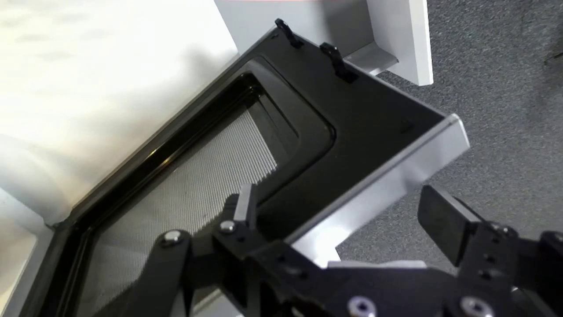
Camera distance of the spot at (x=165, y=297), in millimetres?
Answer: 80
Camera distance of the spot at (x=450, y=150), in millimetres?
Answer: 140
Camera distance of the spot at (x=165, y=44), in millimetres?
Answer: 312
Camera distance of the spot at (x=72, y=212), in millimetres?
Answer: 360
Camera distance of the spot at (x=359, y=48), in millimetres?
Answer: 593
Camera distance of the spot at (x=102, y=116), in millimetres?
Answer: 332
